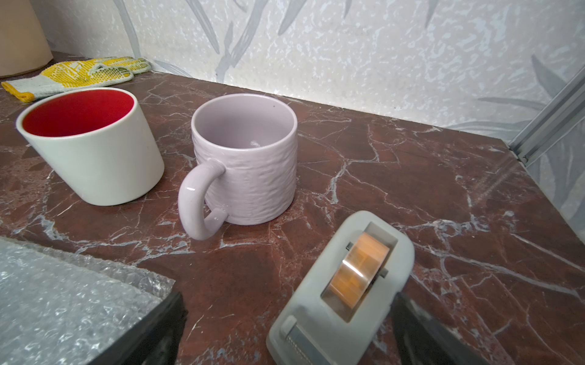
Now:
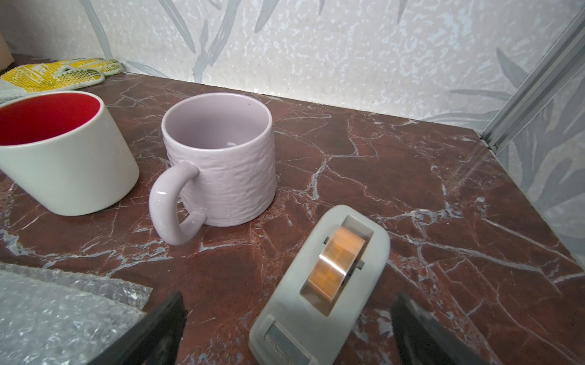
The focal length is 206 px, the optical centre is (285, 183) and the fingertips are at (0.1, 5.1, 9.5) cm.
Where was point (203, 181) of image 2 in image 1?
[228, 180]
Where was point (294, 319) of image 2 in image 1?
[315, 323]
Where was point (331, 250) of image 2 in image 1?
[355, 256]
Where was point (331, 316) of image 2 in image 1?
[351, 323]
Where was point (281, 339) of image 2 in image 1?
[302, 341]
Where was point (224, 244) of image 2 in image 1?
[244, 242]
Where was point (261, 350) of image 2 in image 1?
[281, 351]
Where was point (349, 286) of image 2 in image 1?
[371, 294]
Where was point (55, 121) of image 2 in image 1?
[92, 115]
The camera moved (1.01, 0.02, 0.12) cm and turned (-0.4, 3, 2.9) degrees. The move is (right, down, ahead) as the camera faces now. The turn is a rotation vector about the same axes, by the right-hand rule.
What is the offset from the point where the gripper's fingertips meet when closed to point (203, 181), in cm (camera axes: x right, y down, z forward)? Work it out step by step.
Match in image 1: (228, 180)
Lens distortion: small
Without the rotation = (228, 180) rotated by (0.4, -3, -2.9) degrees = (216, 182)
Disparity in x = 216 - 203 = 13 px
Pixels from centre = 216 - 285 = -69 px
Depth = (focal length * move right - pixels from centre * move ahead) / disparity = (206 * 1.01 - (-69) * 0.12) / 13 = (208.06 - (-8.28)) / 13 = 216.34 / 13 = 16.6 cm
Right of the camera = (x - centre x) * depth / focal length = (203 - 285) * 16.6 / 206 = -6.6 cm
Down from the camera = (y - centre y) * depth / focal length = (181 - 183) * 16.6 / 206 = -0.2 cm
From the fingertips = (right, down, depth) - fingertips = (-6.6, -0.2, 16.6) - (0.1, 5.1, 9.5) = (-6.7, -5.3, 7.1) cm
Between the fingers? no
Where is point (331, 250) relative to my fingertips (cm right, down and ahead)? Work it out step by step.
Match in image 1: (355, 256)
Lens distortion: small
Without the rotation = (355, 256) rotated by (0.4, -3, -2.9) degrees = (346, 250)
Disparity in x = 346 - 331 = 15 px
Pixels from centre = 346 - 285 = 61 px
Depth = (focal length * move right - pixels from centre * move ahead) / disparity = (206 * 1.01 - 61 * 0.12) / 15 = (208.06 - 7.32) / 15 = 200.74 / 15 = 13.4 cm
Right of the camera: about 3.0 cm
Down from the camera: about 4.1 cm
From the fingertips = (right, down, depth) - fingertips = (3.0, 4.1, 13.4) - (0.1, 5.1, 9.5) = (2.9, -1.0, 3.9) cm
Between the fingers? no
